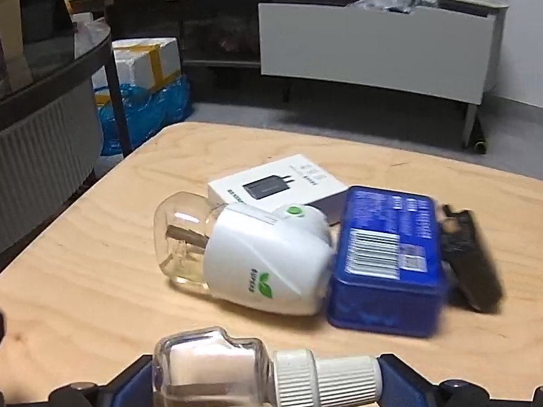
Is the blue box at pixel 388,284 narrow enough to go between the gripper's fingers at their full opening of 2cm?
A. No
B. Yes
A. No
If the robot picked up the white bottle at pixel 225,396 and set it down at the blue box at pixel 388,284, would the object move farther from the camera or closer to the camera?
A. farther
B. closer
A. farther
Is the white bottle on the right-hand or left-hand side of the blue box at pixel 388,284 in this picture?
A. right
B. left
B. left
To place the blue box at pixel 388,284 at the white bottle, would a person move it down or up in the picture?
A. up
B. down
B. down
